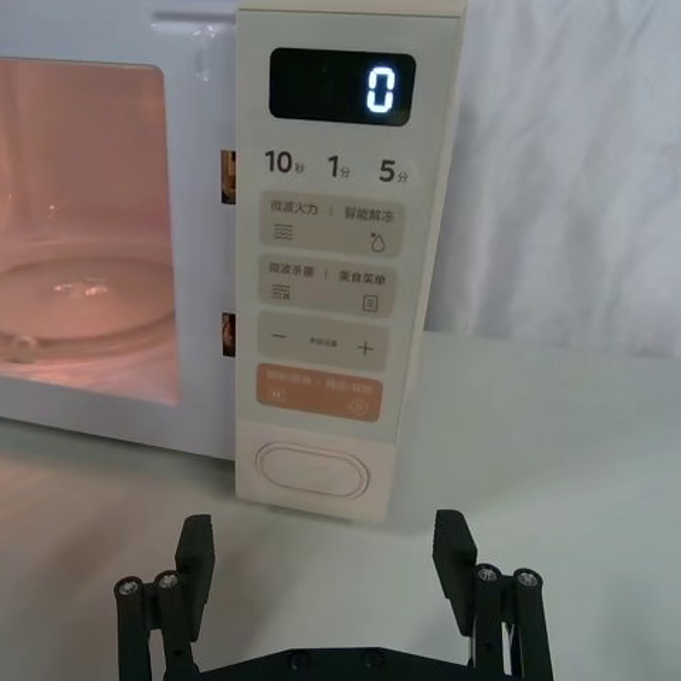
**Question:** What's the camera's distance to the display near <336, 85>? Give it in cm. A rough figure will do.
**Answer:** 20 cm

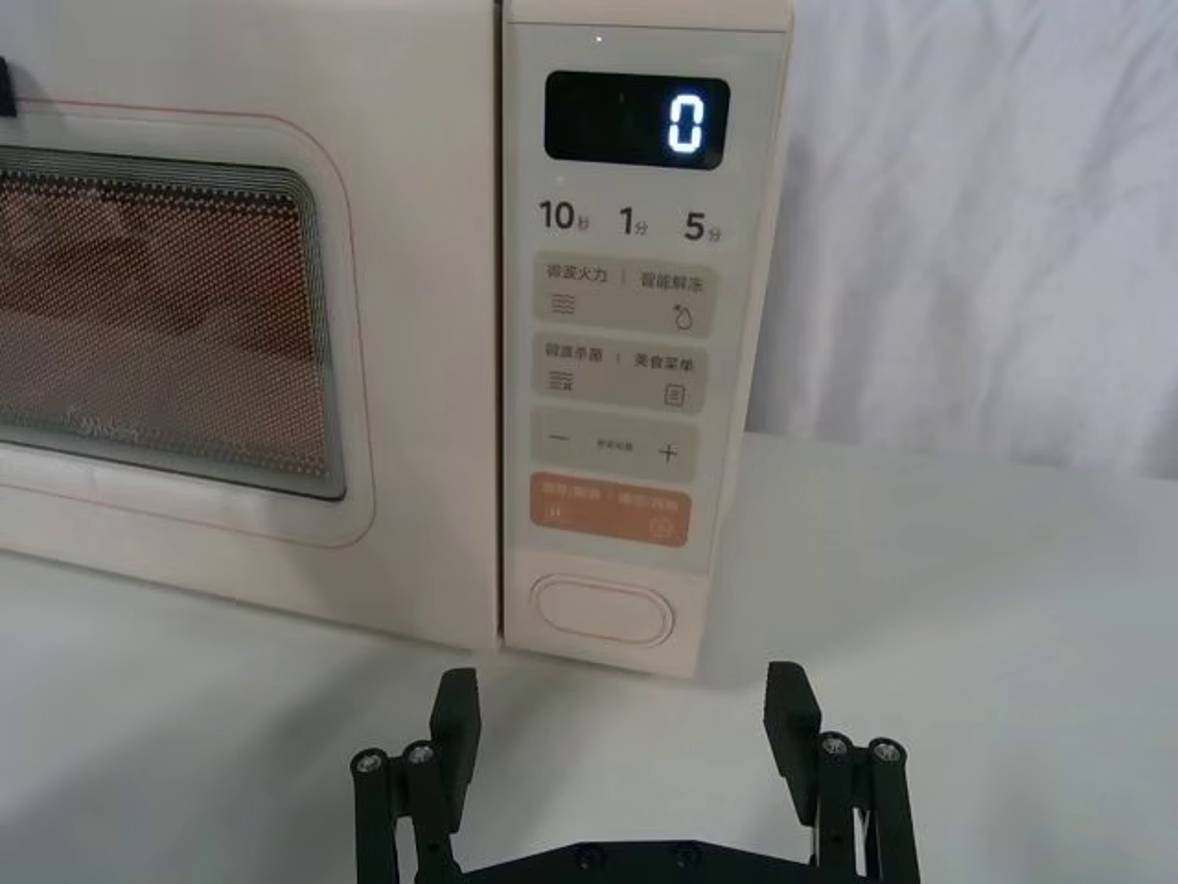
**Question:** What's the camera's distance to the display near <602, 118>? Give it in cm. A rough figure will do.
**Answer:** 21 cm

